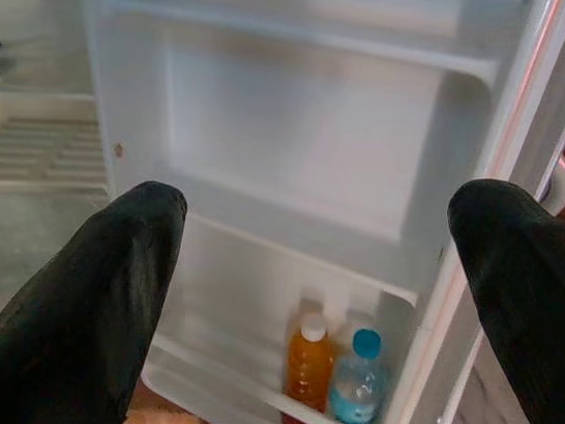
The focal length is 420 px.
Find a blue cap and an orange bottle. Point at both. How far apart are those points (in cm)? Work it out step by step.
Blue cap: pixel (365, 339), depth ≈ 46.4 cm
Orange bottle: pixel (310, 352), depth ≈ 48.9 cm
Difference across the image ≈ 6.4 cm
Depth difference = 48.9 − 46.4 = 2.5 cm
Total distance = √(difference across the image² + depth difference²) = √(6.4² + 2.5²) = 6.9 cm
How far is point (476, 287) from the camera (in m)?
0.09
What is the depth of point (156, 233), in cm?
8.2
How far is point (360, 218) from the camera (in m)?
0.41
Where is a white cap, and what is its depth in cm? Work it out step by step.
Pixel: (313, 326)
Opposite edges: (313, 313), (313, 341)
Span in the image = 341 − 313 = 28 px
True span ≈ 3.5 cm
Depth = focal length × true span ÷ span in the image = 420 × 3.5 ÷ 28 = 52.5 cm
